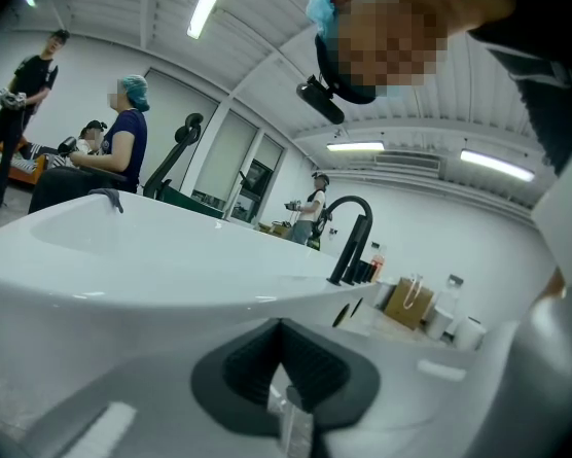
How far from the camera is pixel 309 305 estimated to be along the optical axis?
0.247 m

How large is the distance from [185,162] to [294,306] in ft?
10.444

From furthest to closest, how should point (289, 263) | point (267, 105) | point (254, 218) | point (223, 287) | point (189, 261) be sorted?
point (254, 218), point (267, 105), point (289, 263), point (189, 261), point (223, 287)

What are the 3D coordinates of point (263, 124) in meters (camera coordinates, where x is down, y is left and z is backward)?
(-2.310, 0.454, -3.048)

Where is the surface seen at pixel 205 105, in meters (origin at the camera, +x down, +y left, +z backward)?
(-2.360, 1.463, -2.289)

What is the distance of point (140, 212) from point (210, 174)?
2.668 metres

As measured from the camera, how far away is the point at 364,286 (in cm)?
49.9

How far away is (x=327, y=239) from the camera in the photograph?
3.854 meters

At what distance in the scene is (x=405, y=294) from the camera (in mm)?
1824

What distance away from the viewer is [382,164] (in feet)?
8.866

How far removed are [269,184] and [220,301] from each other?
3739 millimetres

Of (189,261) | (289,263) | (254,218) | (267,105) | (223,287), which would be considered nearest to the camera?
(223,287)

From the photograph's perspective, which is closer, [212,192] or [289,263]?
[289,263]

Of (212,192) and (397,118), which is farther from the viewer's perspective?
(212,192)

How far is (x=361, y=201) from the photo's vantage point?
501 millimetres

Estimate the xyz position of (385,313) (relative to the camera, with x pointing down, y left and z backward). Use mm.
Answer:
(1235, -1512, -1922)

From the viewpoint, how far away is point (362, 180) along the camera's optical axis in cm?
360.9

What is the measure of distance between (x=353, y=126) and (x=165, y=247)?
9.968ft

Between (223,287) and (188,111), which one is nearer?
(223,287)

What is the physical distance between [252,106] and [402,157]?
293.7 cm

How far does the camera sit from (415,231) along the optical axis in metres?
2.606

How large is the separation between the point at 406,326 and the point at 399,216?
2.135 m

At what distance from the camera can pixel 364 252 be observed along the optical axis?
3173 mm
